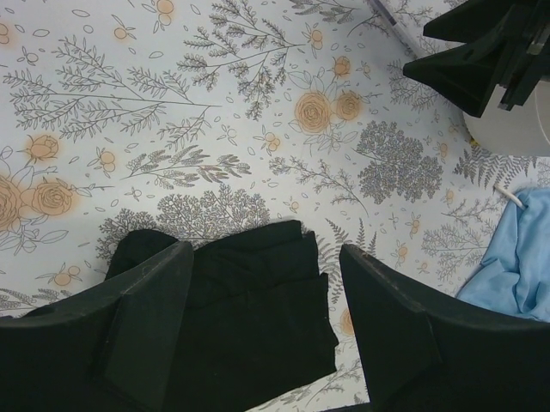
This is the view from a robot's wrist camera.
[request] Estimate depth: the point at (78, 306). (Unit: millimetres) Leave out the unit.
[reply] 77
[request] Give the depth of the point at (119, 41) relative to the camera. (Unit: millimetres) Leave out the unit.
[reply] 262
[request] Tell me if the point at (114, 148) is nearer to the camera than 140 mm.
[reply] No
